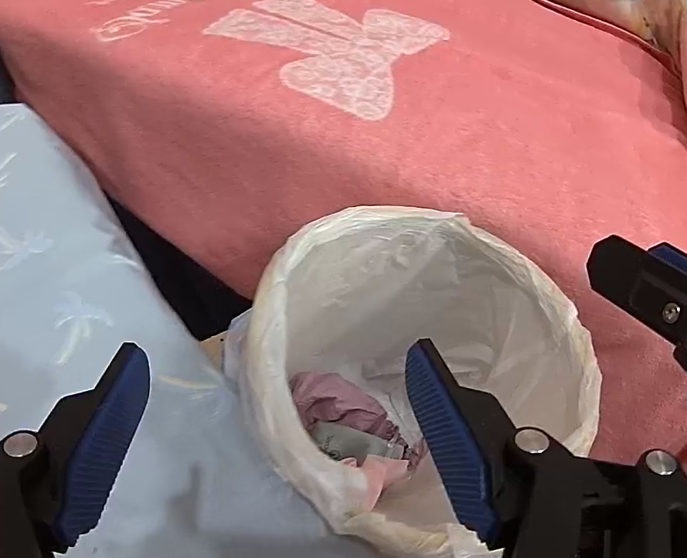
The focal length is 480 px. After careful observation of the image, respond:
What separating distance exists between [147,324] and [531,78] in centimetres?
49.4

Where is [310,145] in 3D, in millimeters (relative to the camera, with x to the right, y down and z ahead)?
(-26, -106, 370)

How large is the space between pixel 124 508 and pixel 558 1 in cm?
98.0

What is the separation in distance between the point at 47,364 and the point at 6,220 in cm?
12.9

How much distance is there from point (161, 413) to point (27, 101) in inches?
20.86

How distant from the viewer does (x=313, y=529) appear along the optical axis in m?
0.223

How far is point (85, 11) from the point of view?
0.408 m

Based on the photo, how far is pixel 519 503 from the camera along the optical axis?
7.3 cm

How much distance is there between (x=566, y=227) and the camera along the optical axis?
1.174 feet

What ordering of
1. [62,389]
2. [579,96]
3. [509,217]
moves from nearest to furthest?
1. [62,389]
2. [509,217]
3. [579,96]

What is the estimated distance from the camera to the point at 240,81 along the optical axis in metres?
0.375

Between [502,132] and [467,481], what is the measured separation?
39.9cm

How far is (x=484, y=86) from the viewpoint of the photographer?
18.27 inches

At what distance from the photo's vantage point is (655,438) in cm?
38.9

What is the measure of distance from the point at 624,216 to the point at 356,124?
0.866 ft

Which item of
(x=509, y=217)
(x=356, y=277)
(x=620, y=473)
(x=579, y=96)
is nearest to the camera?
(x=620, y=473)

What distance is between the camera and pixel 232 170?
1.364 feet

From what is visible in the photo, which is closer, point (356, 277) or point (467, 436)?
point (467, 436)

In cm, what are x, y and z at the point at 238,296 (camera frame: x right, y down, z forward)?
(-12.4, 2.2, 55.8)

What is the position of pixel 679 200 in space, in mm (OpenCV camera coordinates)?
(379, -72, 428)

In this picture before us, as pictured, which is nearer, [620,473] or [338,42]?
[620,473]

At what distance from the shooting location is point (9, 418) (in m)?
0.211
